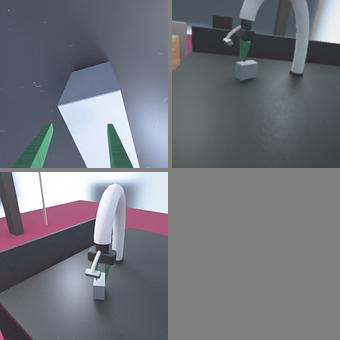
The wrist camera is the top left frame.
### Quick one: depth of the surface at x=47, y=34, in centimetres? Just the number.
18.0

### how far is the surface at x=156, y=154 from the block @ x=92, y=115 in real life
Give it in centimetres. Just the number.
21.9

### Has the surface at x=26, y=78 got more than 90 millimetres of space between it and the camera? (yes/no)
Yes.

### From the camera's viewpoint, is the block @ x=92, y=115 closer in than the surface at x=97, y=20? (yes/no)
Yes.

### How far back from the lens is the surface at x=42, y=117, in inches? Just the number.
9.4

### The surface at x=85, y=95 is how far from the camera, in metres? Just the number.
0.122

